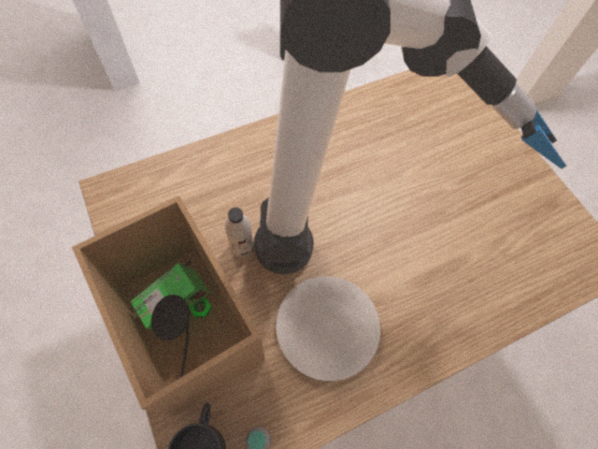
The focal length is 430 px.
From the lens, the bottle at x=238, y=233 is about 86.4 centimetres away.
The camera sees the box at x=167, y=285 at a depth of 83.8 centimetres.
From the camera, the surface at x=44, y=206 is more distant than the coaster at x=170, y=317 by 93.9 centimetres.
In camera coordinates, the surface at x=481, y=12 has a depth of 238.9 centimetres.
